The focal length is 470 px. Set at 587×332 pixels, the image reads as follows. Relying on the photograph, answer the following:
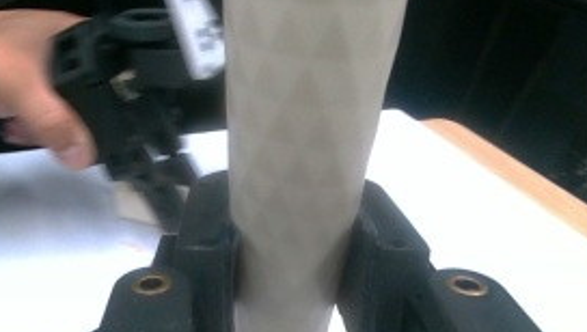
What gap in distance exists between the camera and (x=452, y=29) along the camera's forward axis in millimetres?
1351

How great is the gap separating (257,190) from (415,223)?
12.89 inches

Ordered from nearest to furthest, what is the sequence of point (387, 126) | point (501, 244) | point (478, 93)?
point (501, 244), point (387, 126), point (478, 93)

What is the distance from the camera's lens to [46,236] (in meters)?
0.286

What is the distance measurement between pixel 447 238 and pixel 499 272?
0.143 feet

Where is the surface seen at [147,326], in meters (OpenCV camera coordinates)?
(-0.019, 0.021, 0.059)

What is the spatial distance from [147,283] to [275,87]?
3.5 centimetres

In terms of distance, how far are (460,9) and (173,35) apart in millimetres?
1238

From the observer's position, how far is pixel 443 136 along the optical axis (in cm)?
56.6

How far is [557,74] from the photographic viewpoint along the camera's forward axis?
1320 mm

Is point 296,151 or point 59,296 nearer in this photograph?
point 296,151

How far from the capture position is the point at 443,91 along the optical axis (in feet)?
4.652

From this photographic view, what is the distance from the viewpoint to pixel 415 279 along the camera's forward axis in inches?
3.07

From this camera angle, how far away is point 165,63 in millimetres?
243

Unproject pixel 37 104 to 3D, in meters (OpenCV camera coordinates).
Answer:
(-0.134, -0.033, 0.236)

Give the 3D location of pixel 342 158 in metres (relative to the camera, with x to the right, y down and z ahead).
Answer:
(0.007, -0.001, 0.074)

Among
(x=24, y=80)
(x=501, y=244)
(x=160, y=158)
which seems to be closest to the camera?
(x=24, y=80)

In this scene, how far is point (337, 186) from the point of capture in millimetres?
77

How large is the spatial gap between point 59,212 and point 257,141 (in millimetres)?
284

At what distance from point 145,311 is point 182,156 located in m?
0.266

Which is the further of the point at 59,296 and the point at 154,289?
the point at 59,296

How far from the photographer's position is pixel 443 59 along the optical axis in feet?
4.562

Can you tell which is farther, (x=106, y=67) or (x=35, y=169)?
(x=35, y=169)
